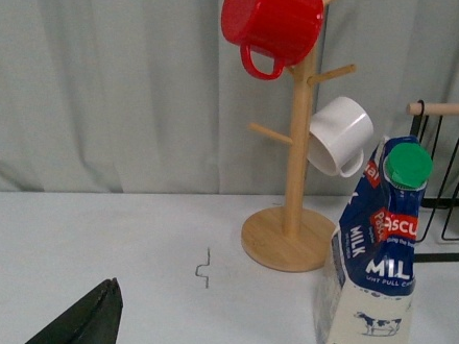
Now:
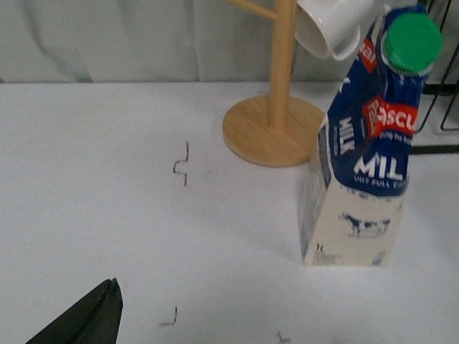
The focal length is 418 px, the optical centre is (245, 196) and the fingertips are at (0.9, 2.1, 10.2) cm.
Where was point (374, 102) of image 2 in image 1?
[380, 212]
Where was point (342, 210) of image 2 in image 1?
[357, 308]
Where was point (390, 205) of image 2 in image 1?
[400, 304]
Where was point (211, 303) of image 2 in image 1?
out of view
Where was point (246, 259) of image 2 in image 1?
out of view
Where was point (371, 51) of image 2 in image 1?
[375, 171]
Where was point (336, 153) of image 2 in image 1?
[349, 256]
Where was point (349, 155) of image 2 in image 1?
[361, 258]
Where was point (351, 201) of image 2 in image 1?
[364, 300]
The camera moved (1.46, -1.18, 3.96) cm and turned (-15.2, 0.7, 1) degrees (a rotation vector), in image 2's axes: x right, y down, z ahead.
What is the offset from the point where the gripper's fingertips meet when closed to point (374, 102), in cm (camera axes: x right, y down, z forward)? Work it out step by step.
Same point in image 1: (380, 212)
Lens distortion: small
Corrected for the turn = (380, 212) rotated by (15.2, -0.7, -1) degrees = (377, 97)
Shift in y = 97 - 102 = -5 px, too small to triangulate
Depth: about 26.0 cm
Right of the camera = (x - centre x) * depth / focal length = (374 - 245) * 26.0 / 418 = 8.0 cm
Down from the camera = (y - centre y) * depth / focal length = (102 - 196) * 26.0 / 418 = -5.8 cm
Offset = (right, down, depth) - fingertips = (8.0, -5.8, 26.0) - (0.9, 2.1, 10.2) = (7.1, -7.9, 15.8) cm
Between the fingers? no
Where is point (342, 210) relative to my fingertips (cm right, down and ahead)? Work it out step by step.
Same point in image 1: (357, 308)
Lens distortion: small
Corrected for the turn = (357, 308) rotated by (15.2, -0.7, -1) degrees = (349, 193)
Shift in y = 193 - 210 = -17 px
Pixels from centre = 193 - 196 = -3 px
Depth = (focal length * move down - pixels from centre * move ahead) / shift = (418 * (-1.18) - (-3) * 3.96) / (-17) = (-493.24 - (-11.88)) / (-17) = -481.36 / (-17) = 28.3 cm
Right of the camera = (x - centre x) * depth / focal length = (342 - 245) * 28.3 / 418 = 6.6 cm
Down from the camera = (y - centre y) * depth / focal length = (210 - 196) * 28.3 / 418 = 0.9 cm
Offset = (right, down, depth) - fingertips = (6.6, 0.9, 28.3) - (0.9, 2.1, 10.2) = (5.7, -1.2, 18.1) cm
Between the fingers? no
